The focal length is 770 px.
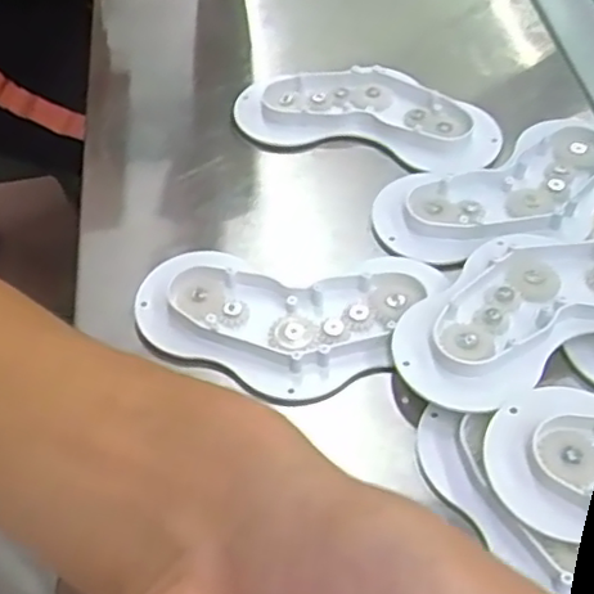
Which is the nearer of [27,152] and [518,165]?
[518,165]

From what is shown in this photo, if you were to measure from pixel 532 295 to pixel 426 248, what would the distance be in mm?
59

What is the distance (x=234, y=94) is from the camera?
0.470m

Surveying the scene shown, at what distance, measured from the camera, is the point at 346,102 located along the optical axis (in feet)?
1.475

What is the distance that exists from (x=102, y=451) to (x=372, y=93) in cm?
32.4

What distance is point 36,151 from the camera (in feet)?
2.650

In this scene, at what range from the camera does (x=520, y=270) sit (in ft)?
1.188

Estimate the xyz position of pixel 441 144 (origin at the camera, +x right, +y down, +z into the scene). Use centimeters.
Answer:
(8.0, -8.4, 43.1)

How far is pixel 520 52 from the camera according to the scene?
68.8cm

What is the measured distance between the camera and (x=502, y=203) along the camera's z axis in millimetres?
408

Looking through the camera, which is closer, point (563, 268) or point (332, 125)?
point (563, 268)

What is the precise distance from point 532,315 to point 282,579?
23.6 centimetres

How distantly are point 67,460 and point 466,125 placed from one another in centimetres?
31.5

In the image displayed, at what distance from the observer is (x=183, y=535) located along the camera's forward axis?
0.515ft

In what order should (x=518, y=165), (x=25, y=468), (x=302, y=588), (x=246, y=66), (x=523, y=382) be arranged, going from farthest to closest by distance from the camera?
(x=246, y=66) > (x=518, y=165) > (x=523, y=382) > (x=25, y=468) > (x=302, y=588)

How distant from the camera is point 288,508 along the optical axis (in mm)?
143

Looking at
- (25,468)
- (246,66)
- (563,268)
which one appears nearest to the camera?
(25,468)

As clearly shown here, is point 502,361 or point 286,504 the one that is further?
point 502,361

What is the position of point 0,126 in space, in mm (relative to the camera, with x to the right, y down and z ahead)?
(-311, -179, 805)

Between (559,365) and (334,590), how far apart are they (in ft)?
0.821

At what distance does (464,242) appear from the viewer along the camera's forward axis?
1.268 feet

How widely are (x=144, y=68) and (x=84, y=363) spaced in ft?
1.093

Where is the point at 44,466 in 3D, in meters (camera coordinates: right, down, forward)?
(-0.065, 0.043, 0.195)
